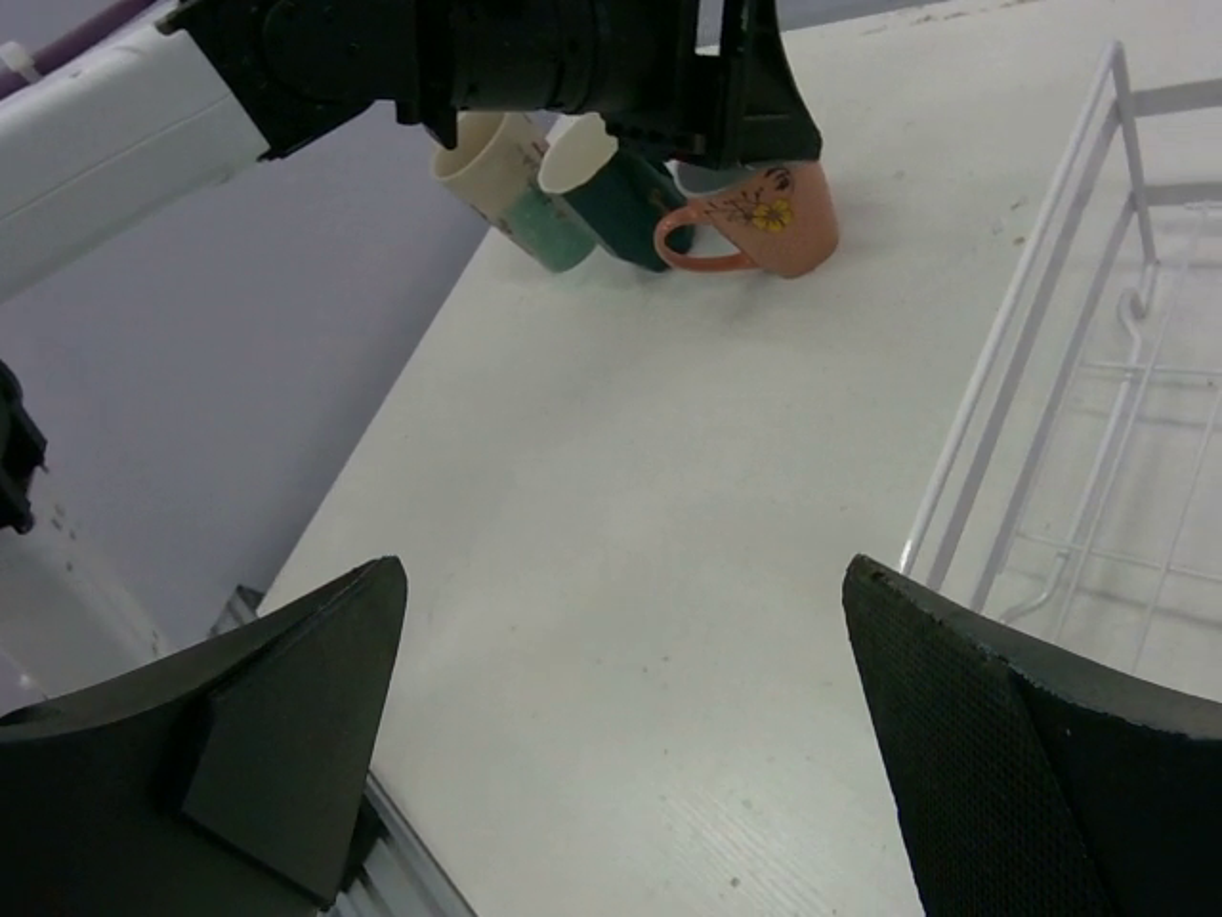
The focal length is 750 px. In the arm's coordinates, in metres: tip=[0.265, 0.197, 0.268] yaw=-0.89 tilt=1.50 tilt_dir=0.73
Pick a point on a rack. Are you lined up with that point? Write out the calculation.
Rack: at (1072, 511)
Where the gripper would land, going straight down: (980, 787)
Offset right in the picture ≈ 0.071 m
Offset up in the picture ≈ 0.110 m
Picture right, in the arm's axes = (cos(yaw), sin(yaw)) = (cos(-0.89), sin(-0.89)) = (0.629, -0.777)
Picture up, in the arm's axes = (-sin(yaw), cos(yaw)) = (0.777, 0.629)
Move = offset right · picture right + offset up · picture up = 0.071 · (0.629, -0.777) + 0.110 · (0.777, 0.629) = (0.130, 0.014) m
Target = tip + move = (0.265, 0.197) + (0.130, 0.014) = (0.395, 0.211) m
Distance to move = √(0.130² + 0.014²) = 0.131 m
Lined up (within 0.02 m)? 0.131 ≥ 0.02, so no
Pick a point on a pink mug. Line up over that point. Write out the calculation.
Pink mug: at (774, 211)
Where the gripper would land, going straight down: (980, 787)
Offset right in the picture ≈ -0.015 m
Offset up in the picture ≈ 0.313 m
Picture right, in the arm's axes = (cos(yaw), sin(yaw)) = (cos(-0.89), sin(-0.89)) = (0.629, -0.777)
Picture up, in the arm's axes = (-sin(yaw), cos(yaw)) = (0.777, 0.629)
Move = offset right · picture right + offset up · picture up = -0.015 · (0.629, -0.777) + 0.313 · (0.777, 0.629) = (0.234, 0.209) m
Target = tip + move = (0.265, 0.197) + (0.234, 0.209) = (0.499, 0.406) m
Distance to move = √(0.234² + 0.209²) = 0.314 m
Lined up already (within 0.02 m)? 0.314 ≥ 0.02, so no
